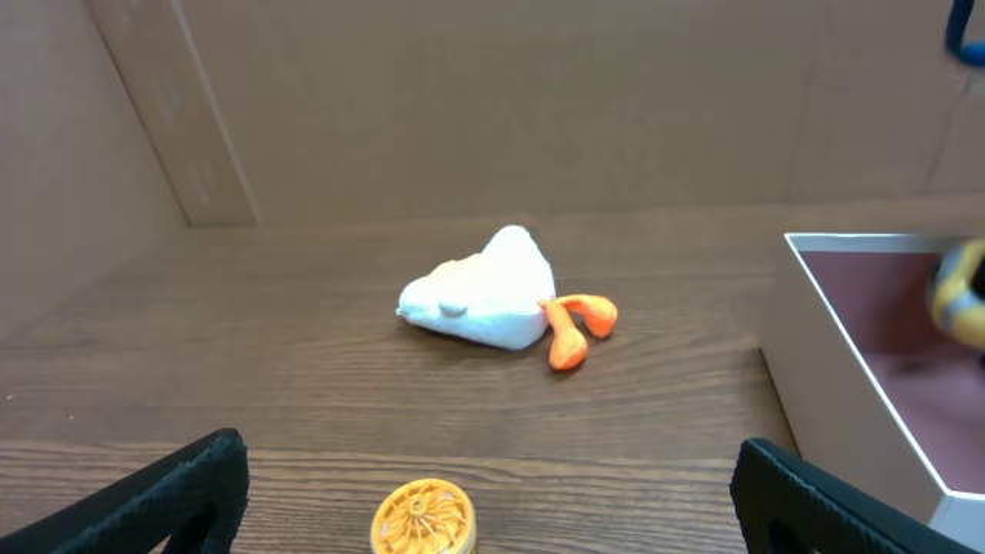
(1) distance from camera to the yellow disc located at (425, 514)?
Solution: The depth is 246 millimeters.
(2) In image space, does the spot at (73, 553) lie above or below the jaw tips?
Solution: The spot at (73, 553) appears below the jaw tips in the photo.
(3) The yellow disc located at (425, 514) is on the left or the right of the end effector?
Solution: I'd say left.
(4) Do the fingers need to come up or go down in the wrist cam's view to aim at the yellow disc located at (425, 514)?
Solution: Head down to aim at the yellow disc located at (425, 514).
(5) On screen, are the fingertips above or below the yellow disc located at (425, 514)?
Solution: In the photo, the fingertips are above the yellow disc located at (425, 514).
